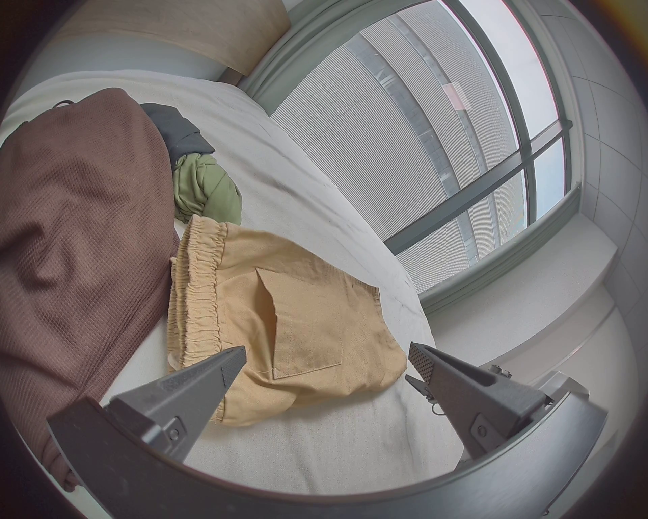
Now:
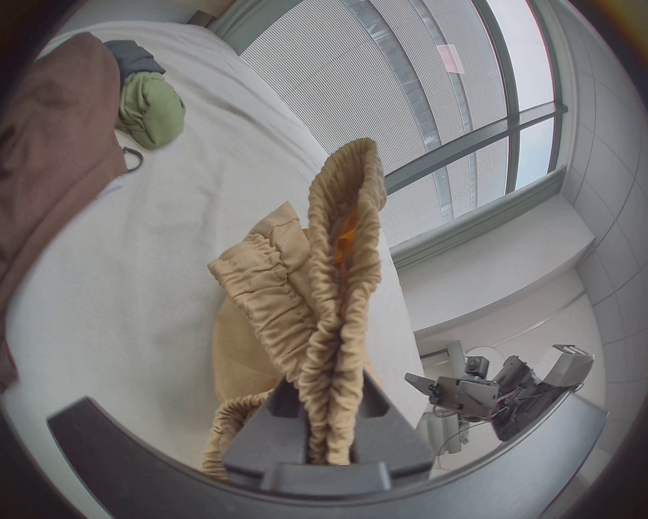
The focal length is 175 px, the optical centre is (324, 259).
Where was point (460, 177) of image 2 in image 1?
[481, 216]
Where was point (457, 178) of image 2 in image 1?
[478, 217]
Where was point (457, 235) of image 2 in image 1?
[485, 274]
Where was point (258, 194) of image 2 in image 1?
hidden
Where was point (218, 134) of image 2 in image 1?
[269, 216]
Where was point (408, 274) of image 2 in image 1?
[440, 319]
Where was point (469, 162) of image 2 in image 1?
[487, 200]
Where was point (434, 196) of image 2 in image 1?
[458, 238]
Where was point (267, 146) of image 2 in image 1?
[310, 220]
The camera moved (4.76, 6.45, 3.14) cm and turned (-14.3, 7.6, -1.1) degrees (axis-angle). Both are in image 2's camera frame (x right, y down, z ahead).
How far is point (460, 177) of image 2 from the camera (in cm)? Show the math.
Match in image 1: (481, 216)
Lens distortion: too large to triangulate
Depth by eye ≈ 123.3 cm
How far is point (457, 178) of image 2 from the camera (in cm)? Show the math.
Match in image 1: (478, 217)
Lens distortion: too large to triangulate
Depth by eye ≈ 124.5 cm
